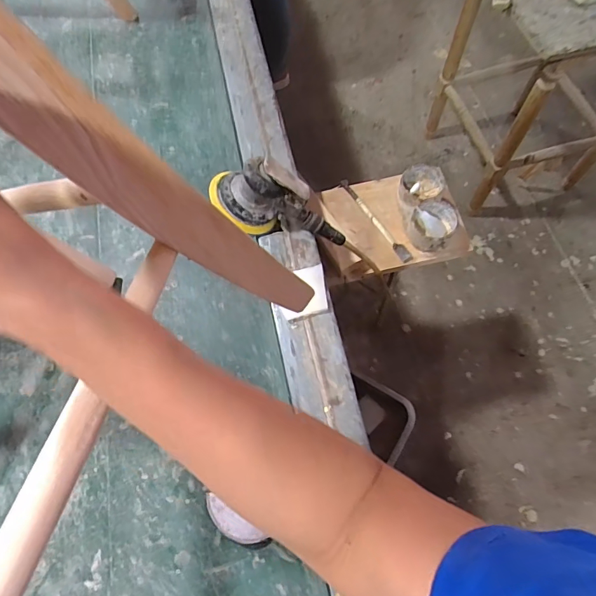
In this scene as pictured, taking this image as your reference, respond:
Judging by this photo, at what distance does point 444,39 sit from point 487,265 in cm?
114.0

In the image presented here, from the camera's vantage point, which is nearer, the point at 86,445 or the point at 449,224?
the point at 86,445

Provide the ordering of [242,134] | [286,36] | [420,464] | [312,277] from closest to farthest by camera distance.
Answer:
[312,277] < [242,134] < [420,464] < [286,36]

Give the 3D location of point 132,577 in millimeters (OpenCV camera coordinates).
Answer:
(-196, 331, 499)

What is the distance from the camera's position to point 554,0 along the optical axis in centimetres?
90.9

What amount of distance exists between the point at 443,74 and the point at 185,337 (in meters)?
1.24

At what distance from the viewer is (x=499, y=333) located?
1295 millimetres

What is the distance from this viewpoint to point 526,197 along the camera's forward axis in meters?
1.48

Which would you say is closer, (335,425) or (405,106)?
(335,425)

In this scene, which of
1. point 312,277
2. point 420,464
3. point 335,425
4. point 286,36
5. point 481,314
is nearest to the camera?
point 335,425

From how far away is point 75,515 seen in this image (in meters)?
0.53

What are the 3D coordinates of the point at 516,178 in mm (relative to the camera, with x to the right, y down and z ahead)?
(765, -420, 1481)

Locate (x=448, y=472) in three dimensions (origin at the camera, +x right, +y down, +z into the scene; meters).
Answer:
(0.413, 0.479, 1.161)

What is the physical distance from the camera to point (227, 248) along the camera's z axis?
0.34 m

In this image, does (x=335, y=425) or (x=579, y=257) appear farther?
(x=579, y=257)

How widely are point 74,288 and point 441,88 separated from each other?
4.862ft

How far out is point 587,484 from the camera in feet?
3.71

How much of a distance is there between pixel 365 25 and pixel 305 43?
294 mm

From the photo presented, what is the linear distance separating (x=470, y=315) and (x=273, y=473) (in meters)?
1.21

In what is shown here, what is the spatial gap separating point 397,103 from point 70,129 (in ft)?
5.41

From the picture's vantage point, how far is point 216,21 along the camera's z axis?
0.88 metres

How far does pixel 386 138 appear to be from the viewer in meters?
1.60

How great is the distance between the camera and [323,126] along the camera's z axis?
1.63 meters
